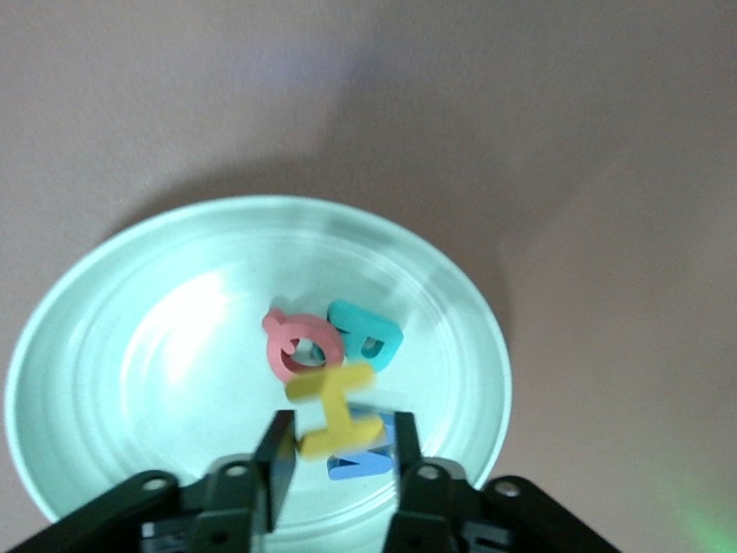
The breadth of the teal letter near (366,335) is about 0.022 metres.
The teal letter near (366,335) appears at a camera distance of 0.189 metres.
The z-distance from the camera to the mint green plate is 0.175 metres.
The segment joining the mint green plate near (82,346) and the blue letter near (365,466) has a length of 0.136 metres.
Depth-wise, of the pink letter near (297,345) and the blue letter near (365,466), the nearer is the pink letter.
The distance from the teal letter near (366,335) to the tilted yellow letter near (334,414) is 0.051 metres.
